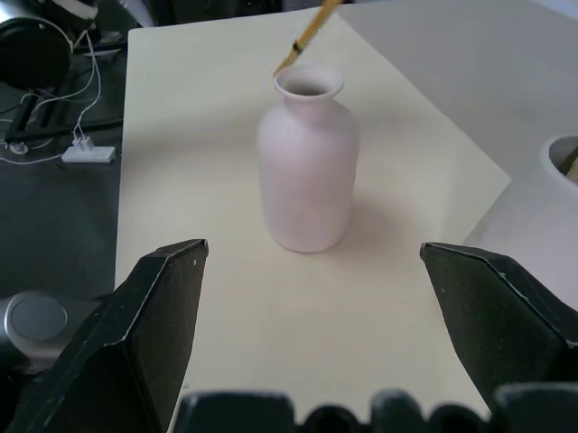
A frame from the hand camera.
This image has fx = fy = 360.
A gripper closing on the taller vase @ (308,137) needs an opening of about 7.1 centimetres.
